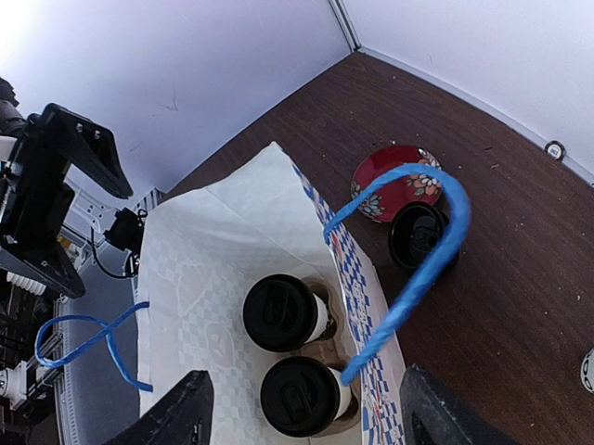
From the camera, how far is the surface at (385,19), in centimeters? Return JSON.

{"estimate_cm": 61.7}

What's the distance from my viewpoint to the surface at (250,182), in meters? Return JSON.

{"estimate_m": 0.266}

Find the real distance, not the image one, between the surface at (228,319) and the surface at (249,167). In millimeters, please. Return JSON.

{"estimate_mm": 178}

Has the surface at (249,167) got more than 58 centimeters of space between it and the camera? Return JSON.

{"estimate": false}

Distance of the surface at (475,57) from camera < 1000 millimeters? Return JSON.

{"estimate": true}

